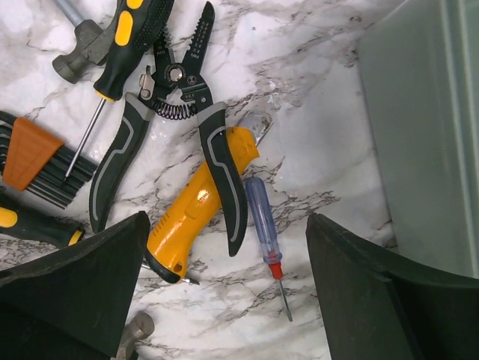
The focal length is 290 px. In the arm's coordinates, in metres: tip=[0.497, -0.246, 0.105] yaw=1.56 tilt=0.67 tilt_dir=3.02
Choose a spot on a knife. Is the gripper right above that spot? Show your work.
Knife: at (191, 217)
Going straight down, the gripper lands at: (226, 196)
Offset right in the image ≈ -0.025 m
Offset up in the image ≈ -0.018 m
Image right, in the arm's axes = (cos(yaw), sin(yaw)) = (cos(1.56), sin(1.56)) = (0.011, 1.000)
Image up, in the arm's axes = (-sin(yaw), cos(yaw)) = (-1.000, 0.011)
Move = offset right × image right + offset up × image up = -0.025 × (0.011, 1.000) + (-0.018) × (-1.000, 0.011) = (0.018, -0.025) m
New position = tip + move = (0.497, -0.246) + (0.018, -0.025) = (0.515, -0.271) m
Length of the move = √(0.018² + (-0.025)²) = 0.031 m
Lined up (within 0.02 m)? 0.031 ≥ 0.02, so no
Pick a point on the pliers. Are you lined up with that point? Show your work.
Pliers: at (215, 133)
Going straight down, the gripper lands at: (226, 196)
Offset right in the image ≈ -0.005 m
Offset up in the image ≈ 0.041 m
Image right, in the arm's axes = (cos(yaw), sin(yaw)) = (cos(1.56), sin(1.56)) = (0.011, 1.000)
Image up, in the arm's axes = (-sin(yaw), cos(yaw)) = (-1.000, 0.011)
Move = offset right × image right + offset up × image up = -0.005 × (0.011, 1.000) + 0.041 × (-1.000, 0.011) = (-0.041, -0.005) m
New position = tip + move = (0.497, -0.246) + (-0.041, -0.005) = (0.456, -0.251) m
Length of the move = √((-0.041)² + (-0.005)²) = 0.041 m
Lined up (within 0.02 m)? 0.041 ≥ 0.02, so no
